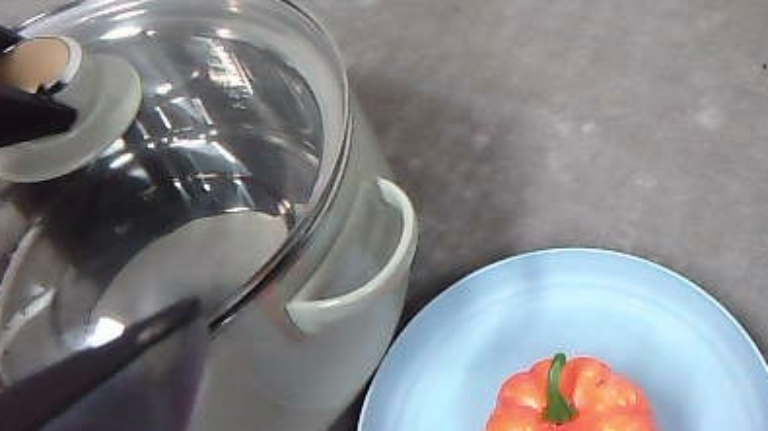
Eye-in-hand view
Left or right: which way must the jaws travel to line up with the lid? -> left
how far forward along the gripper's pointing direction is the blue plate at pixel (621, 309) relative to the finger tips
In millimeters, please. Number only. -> 285
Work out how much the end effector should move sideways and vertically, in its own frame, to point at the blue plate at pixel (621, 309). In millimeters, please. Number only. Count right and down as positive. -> (56, 172)
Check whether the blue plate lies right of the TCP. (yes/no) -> yes
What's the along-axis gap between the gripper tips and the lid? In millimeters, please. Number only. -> 287
